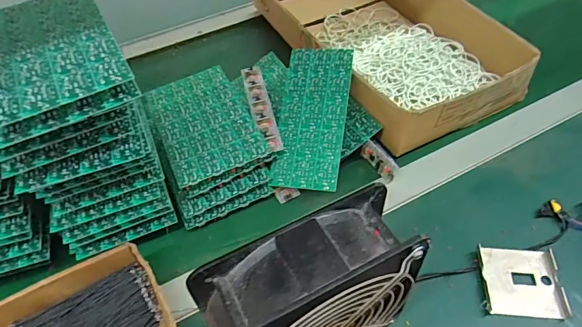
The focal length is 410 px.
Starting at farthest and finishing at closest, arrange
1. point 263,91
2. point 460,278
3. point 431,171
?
point 431,171 → point 263,91 → point 460,278

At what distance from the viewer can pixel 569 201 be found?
0.459 meters

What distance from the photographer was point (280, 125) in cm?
49.6

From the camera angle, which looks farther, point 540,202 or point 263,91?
point 263,91

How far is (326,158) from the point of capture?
466 mm

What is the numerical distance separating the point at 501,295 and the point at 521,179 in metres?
0.162

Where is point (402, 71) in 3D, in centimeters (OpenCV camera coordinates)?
(16.1, -13.4, 59.5)

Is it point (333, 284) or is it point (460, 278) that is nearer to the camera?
point (333, 284)

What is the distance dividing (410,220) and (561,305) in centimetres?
15.3

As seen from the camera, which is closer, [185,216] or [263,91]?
[185,216]

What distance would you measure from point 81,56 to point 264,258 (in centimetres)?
22.3

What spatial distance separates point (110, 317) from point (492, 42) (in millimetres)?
603

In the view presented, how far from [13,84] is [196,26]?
477 mm

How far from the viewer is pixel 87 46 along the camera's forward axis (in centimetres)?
33.8

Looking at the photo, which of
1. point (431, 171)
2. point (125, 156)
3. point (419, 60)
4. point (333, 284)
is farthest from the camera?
point (431, 171)

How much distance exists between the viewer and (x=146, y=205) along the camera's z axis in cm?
41.8

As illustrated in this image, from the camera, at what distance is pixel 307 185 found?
0.461 meters

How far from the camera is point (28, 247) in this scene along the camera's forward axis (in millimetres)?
397

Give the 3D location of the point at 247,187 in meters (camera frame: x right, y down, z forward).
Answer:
(-0.049, 0.026, 0.459)

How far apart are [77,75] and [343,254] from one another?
0.781 ft

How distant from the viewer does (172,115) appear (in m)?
0.506

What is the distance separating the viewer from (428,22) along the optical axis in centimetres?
69.7

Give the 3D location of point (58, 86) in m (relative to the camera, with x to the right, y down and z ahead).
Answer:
(-0.172, -0.057, 0.305)
